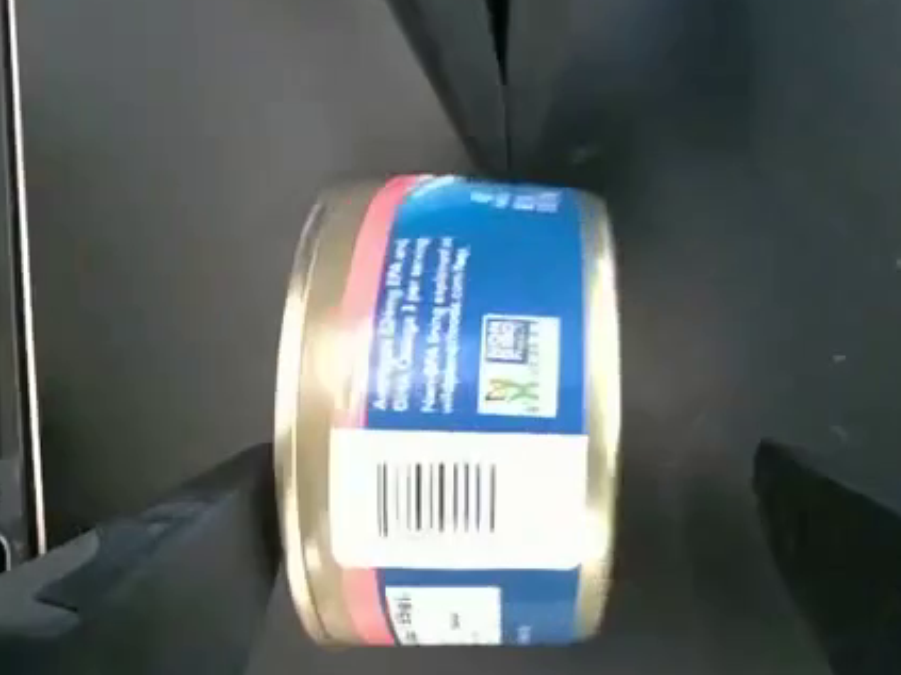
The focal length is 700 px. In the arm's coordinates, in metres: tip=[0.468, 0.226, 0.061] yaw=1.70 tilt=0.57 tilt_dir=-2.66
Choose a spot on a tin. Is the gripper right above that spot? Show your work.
Tin: pixel (452, 401)
Where the gripper would land: (531, 470)
Offset right in the picture ≈ -0.007 m
Offset up in the picture ≈ 0.008 m
Picture right, in the arm's axes = (cos(yaw), sin(yaw)) = (cos(1.70), sin(1.70)) = (-0.129, 0.992)
Picture up, in the arm's axes = (-sin(yaw), cos(yaw)) = (-0.992, -0.129)
Move = offset right × picture right + offset up × picture up = -0.007 × (-0.129, 0.992) + 0.008 × (-0.992, -0.129) = (-0.007, -0.008) m
New position = tip + move = (0.468, 0.226) + (-0.007, -0.008) = (0.461, 0.218) m
Length of the move = √((-0.007)² + (-0.008)²) = 0.011 m
Lined up (within 0.02 m)? 0.011 < 0.02, so yes
